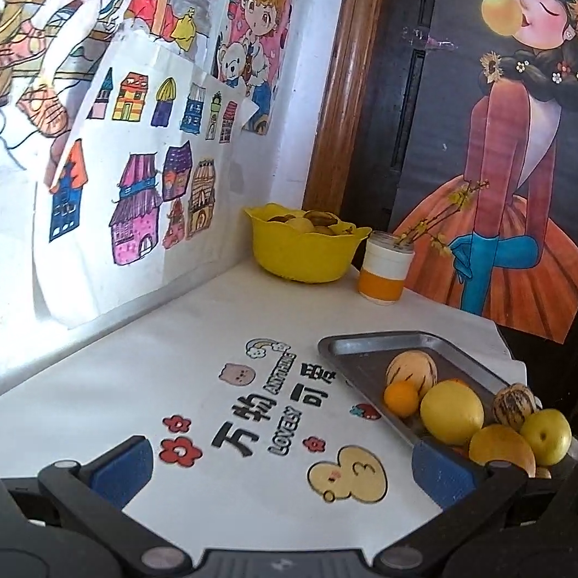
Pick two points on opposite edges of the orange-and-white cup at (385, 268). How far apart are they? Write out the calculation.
Real size ~ 7.5 cm
Opposite edges: (363, 262), (406, 275)
Size in pixels = sqrt((406 - 363)**2 + (275 - 262)**2) = 45 px
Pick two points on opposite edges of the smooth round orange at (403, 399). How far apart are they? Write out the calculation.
Real size ~ 3.3 cm
Opposite edges: (383, 399), (419, 399)
Size in pixels = 419 - 383 = 36 px
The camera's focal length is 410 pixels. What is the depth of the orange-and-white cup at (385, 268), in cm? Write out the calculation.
Depth = focal length * real size / size in pixels = 410 * 7.5 / 45 = 68.3 cm
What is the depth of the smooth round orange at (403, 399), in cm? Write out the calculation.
Depth = focal length * real size / size in pixels = 410 * 3.3 / 36 = 37.6 cm
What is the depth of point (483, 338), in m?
0.613
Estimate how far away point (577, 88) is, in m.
0.683
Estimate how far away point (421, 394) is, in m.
0.369
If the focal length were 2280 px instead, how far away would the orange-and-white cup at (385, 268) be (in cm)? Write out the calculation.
Depth = focal length * real size / size in pixels = 2280 * 7.5 / 45 = 380.0 cm
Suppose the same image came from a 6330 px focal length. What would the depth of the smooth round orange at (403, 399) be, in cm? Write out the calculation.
Depth = focal length * real size / size in pixels = 6330 * 3.3 / 36 = 580.2 cm
